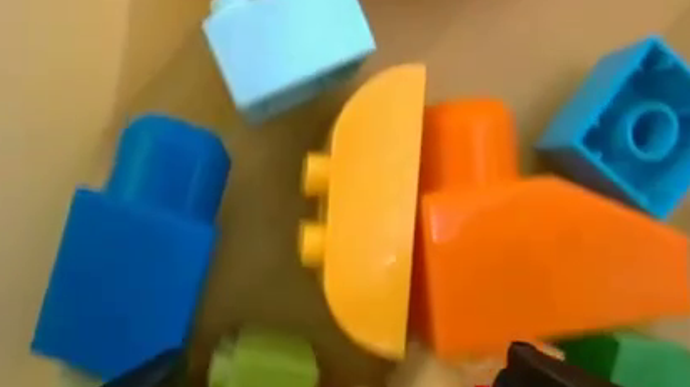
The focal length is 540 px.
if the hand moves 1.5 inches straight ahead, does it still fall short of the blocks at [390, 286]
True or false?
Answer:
false
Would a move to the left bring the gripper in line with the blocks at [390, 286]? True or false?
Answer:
false
